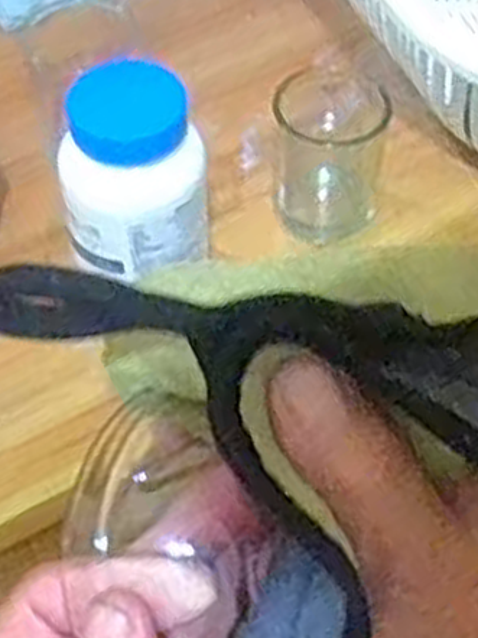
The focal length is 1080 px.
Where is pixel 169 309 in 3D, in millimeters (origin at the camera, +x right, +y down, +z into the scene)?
(-15, -2, 239)

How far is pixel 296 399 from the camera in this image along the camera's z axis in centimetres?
24.7

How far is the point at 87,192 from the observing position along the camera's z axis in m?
0.438

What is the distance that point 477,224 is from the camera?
0.523m

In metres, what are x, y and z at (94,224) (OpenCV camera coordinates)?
(-0.059, -0.039, 0.441)

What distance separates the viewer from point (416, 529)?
10.24 inches

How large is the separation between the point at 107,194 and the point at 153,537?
0.653ft

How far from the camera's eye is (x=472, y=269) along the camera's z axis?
0.276 metres

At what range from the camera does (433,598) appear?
267 millimetres

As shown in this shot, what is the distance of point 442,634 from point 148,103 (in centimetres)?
23.6

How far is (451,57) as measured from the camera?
1.467 feet

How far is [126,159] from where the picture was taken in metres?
0.421

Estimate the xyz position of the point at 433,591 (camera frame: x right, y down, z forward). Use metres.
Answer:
(0.046, 0.065, 0.267)

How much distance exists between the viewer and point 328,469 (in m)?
0.249
